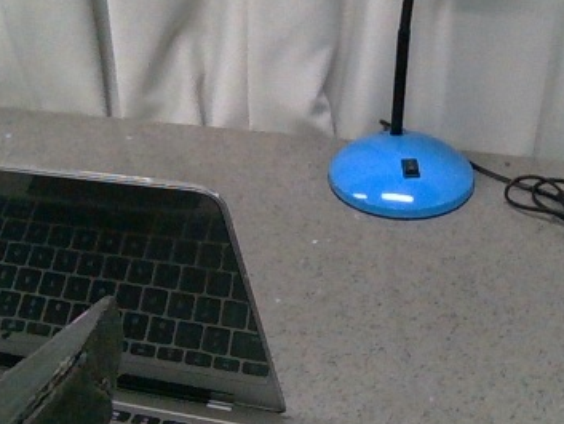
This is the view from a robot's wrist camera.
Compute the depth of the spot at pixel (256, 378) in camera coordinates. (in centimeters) About 36.0 cm from the camera.
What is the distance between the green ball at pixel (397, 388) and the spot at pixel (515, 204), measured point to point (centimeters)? The camera can't see the green ball from here.
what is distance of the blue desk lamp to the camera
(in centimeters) Roughly 59.2 cm.
